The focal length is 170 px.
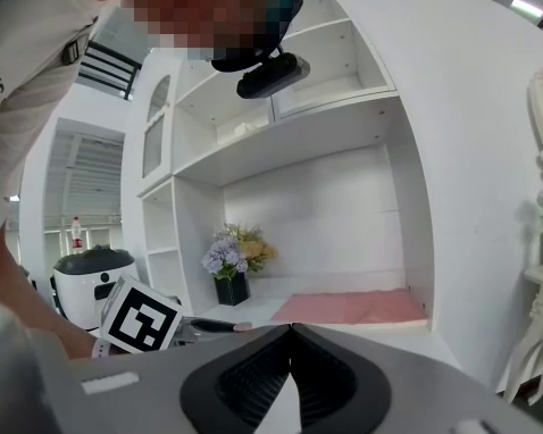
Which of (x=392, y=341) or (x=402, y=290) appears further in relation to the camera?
(x=402, y=290)

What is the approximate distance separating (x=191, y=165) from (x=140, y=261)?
104.8cm

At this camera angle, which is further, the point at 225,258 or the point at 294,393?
the point at 225,258

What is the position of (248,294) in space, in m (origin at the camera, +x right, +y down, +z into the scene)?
(-0.102, 0.314, 0.657)

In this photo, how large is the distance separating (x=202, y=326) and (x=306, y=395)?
18.9 centimetres

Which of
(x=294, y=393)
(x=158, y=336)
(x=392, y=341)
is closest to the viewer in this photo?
(x=158, y=336)

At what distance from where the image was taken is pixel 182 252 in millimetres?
557

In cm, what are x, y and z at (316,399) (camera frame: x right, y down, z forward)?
(2.0, 9.3, 5.7)

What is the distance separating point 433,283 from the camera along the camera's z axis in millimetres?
232

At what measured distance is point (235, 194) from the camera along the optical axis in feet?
2.480

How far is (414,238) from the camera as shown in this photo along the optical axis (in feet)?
1.128

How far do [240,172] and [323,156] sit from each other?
0.311m

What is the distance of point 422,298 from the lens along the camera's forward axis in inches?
11.13

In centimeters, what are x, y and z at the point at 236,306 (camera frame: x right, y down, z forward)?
(-13.7, 32.8, 58.7)

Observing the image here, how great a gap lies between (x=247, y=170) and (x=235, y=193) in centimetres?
13.5

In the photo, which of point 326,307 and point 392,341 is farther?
point 326,307

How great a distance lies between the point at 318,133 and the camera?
1.466ft

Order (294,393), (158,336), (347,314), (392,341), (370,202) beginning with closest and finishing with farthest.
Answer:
1. (158,336)
2. (294,393)
3. (392,341)
4. (347,314)
5. (370,202)

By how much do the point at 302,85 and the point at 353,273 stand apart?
738mm

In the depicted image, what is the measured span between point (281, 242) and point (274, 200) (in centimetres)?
16.4

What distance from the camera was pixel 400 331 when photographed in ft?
0.817

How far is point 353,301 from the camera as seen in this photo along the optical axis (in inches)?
16.56

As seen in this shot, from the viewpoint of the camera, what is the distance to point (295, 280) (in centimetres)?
59.3
